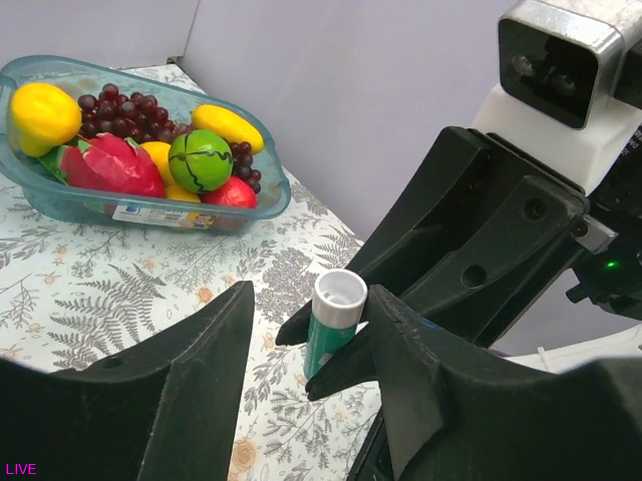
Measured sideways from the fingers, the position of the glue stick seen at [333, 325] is 0.9 centimetres right.
